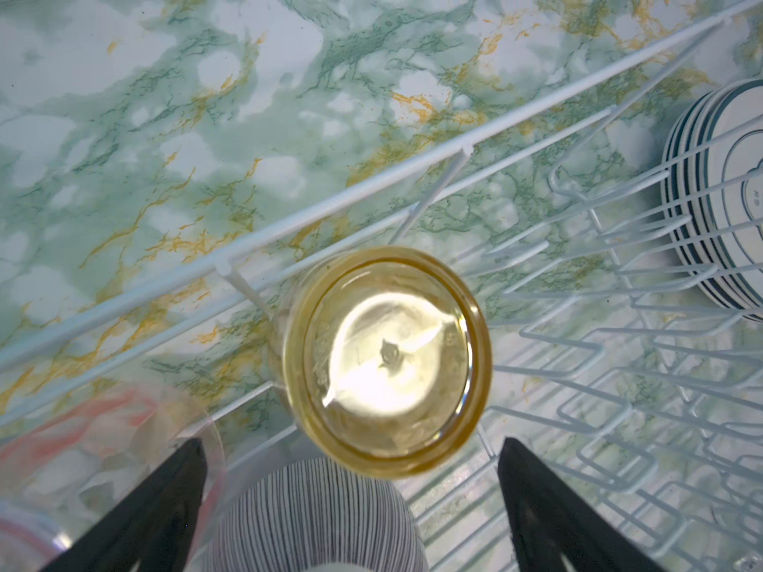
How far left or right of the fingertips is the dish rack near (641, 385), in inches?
The lateral shift required before the jaws line up with the dish rack near (641, 385) is 8.7 inches to the right.

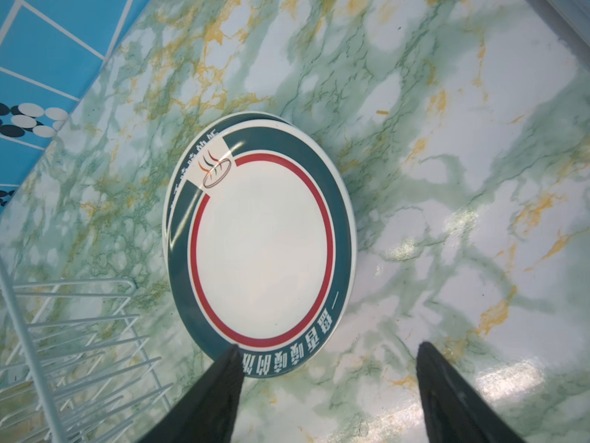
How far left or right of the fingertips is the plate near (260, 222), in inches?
The lateral shift required before the jaws line up with the plate near (260, 222) is 2.2 inches to the left.

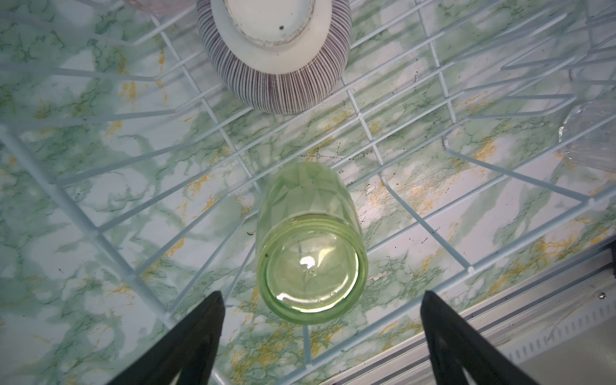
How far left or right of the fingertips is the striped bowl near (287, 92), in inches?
The lateral shift required before the jaws line up with the striped bowl near (287, 92) is 0.8 inches to the left.

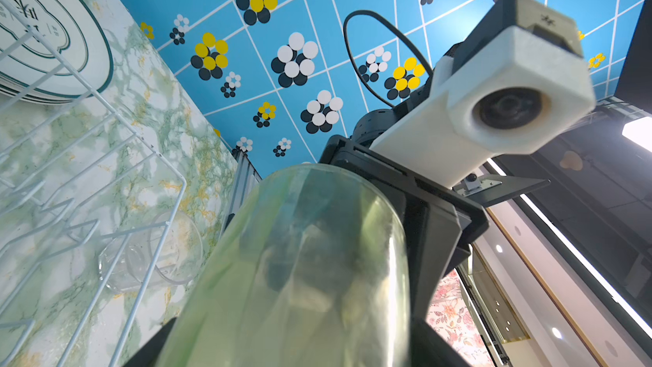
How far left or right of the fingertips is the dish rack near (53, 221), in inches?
The lateral shift required before the jaws line up with the dish rack near (53, 221) is 9.8 inches to the left.

